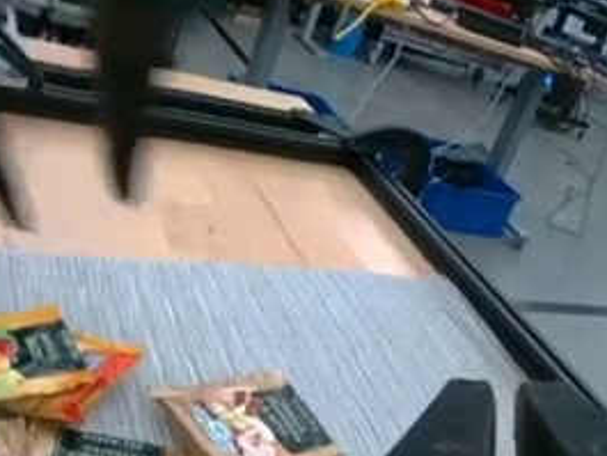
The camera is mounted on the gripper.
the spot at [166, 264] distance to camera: 467 millimeters
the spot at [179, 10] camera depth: 232 millimeters
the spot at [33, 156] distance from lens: 541 millimeters
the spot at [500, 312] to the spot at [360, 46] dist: 4034 millimeters
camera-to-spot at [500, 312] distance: 510 millimeters
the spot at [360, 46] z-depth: 4382 millimeters
